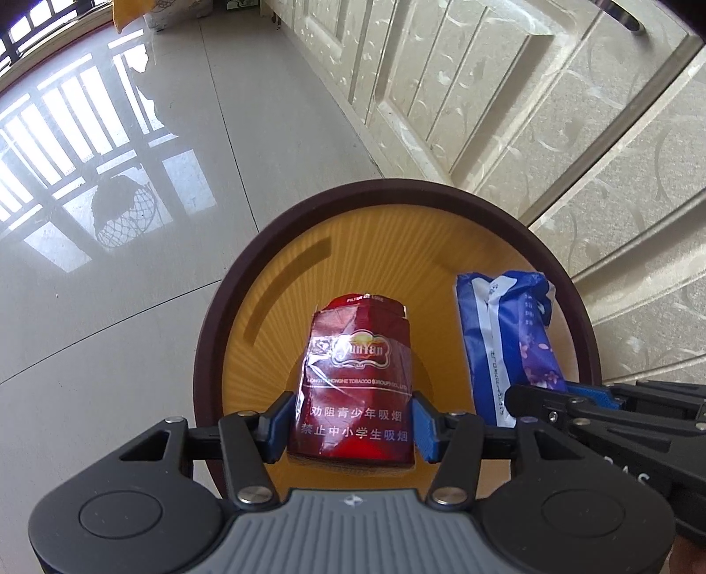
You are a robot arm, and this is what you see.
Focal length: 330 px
Query: Is the red cigarette pack's width bigger than 10 centimetres? Answer yes or no.
Result: No
Query: which one closer to camera, the round bin or the red cigarette pack? Use a full sentence.
Result: From the camera's viewpoint, the closer of the round bin and the red cigarette pack is the red cigarette pack.
